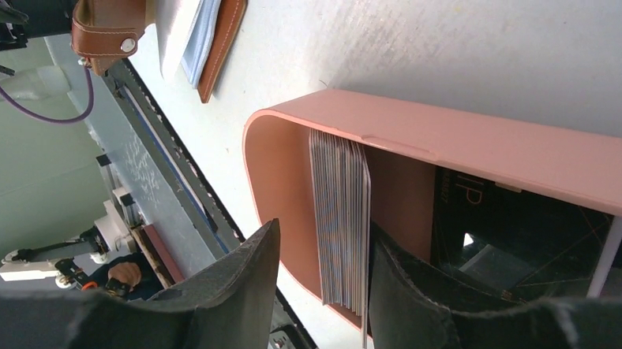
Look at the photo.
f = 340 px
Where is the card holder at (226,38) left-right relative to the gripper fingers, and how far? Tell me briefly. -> I'd say 5.8 centimeters left.
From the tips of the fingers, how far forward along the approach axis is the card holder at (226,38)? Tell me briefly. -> Looks like 12.4 centimeters.
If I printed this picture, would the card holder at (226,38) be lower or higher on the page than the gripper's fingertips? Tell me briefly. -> The card holder at (226,38) is higher in the picture.
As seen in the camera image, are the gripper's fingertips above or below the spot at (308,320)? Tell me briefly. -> The gripper's fingertips appear above the spot at (308,320) in the camera image.
